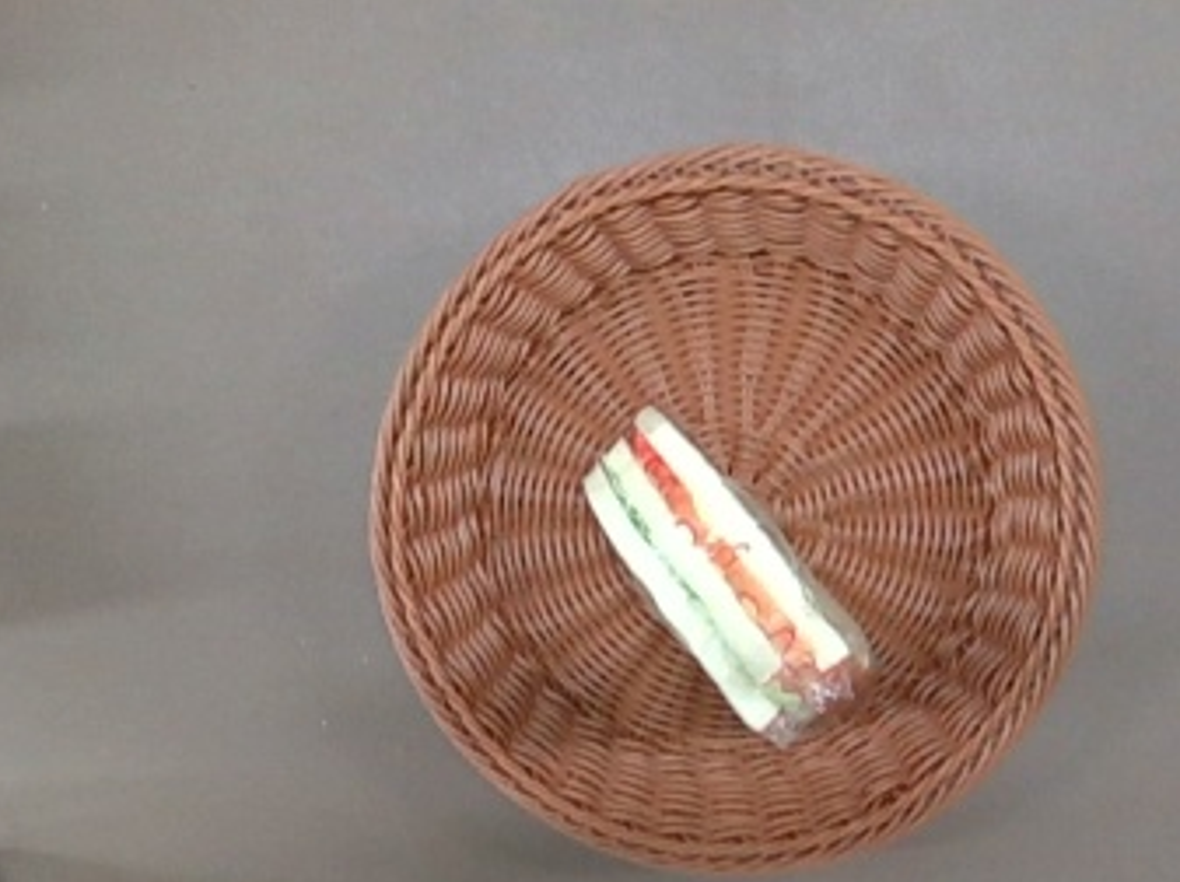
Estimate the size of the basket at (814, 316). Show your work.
Real size: about 29.0 cm
Edges: (372, 509), (1097, 509)
Apparent size = 1097 - 372 = 725 px
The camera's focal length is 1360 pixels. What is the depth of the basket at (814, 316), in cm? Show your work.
Depth = focal length * real size / apparent size = 1360 * 29.0 / 725 = 54.4 cm
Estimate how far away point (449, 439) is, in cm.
56.4
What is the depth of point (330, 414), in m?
0.596
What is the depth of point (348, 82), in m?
0.569
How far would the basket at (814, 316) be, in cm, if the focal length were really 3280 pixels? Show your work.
Depth = focal length * real size / apparent size = 3280 * 29.0 / 725 = 131.2 cm
